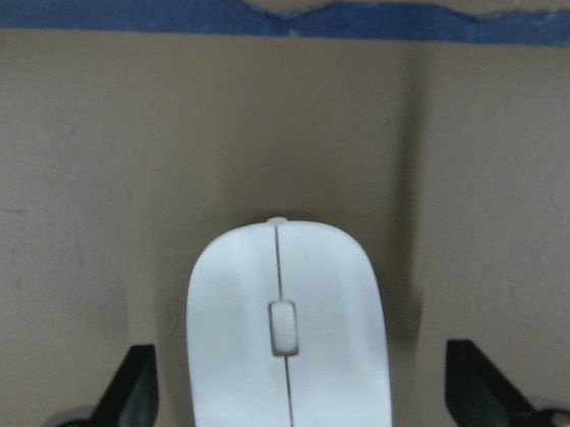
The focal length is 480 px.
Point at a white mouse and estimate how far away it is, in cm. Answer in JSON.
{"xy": [285, 319], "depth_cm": 13.4}
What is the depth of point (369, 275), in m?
0.135
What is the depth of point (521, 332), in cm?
15.4
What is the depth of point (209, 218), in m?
0.150
